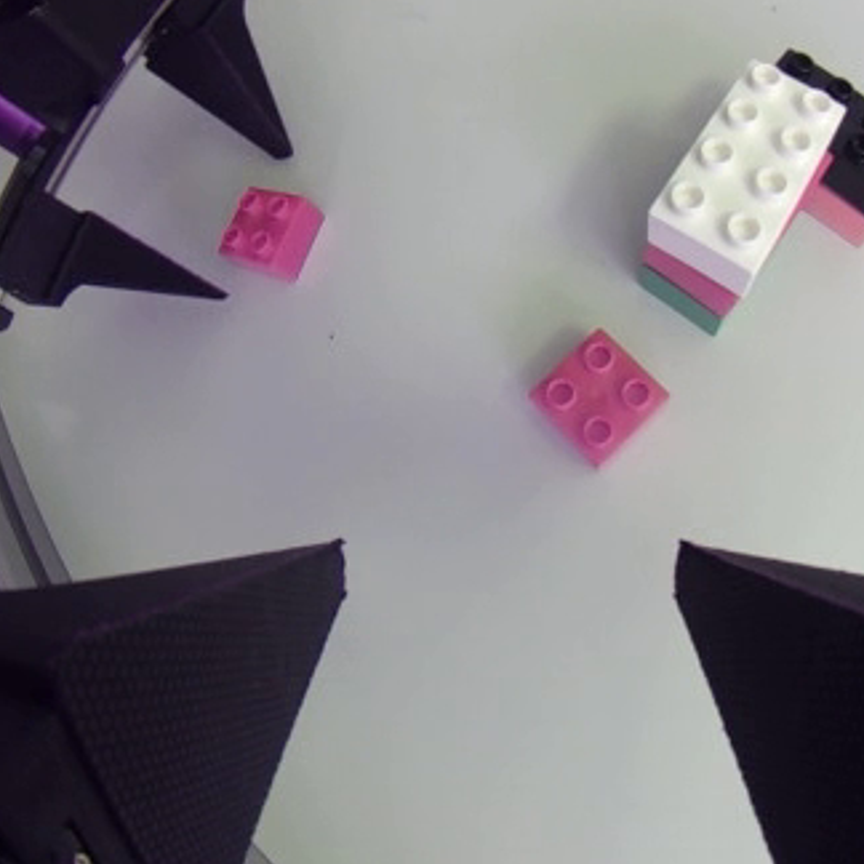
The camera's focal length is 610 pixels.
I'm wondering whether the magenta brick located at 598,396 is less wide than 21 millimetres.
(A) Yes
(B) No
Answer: B
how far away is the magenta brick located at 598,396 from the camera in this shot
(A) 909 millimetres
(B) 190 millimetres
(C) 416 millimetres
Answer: B
